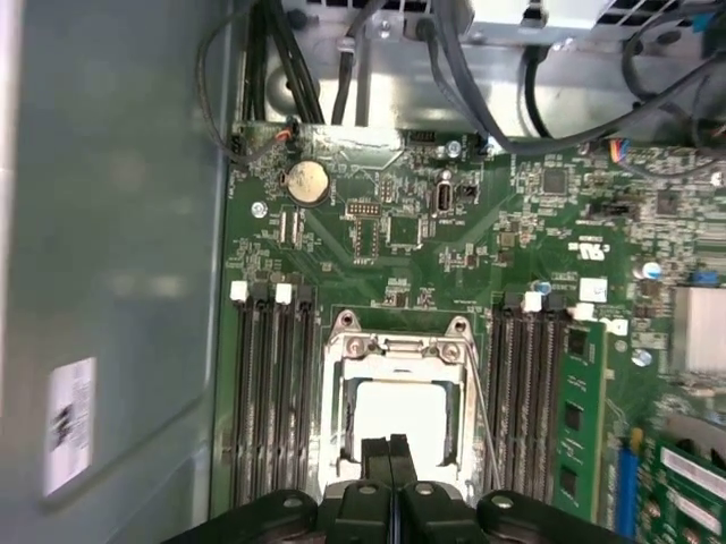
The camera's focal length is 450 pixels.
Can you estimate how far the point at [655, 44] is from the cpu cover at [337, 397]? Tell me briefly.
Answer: 25.2cm or so.
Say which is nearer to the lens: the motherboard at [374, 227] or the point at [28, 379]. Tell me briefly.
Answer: It looks like the point at [28, 379] is nearer.
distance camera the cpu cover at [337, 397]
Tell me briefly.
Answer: 21.8cm from the camera.
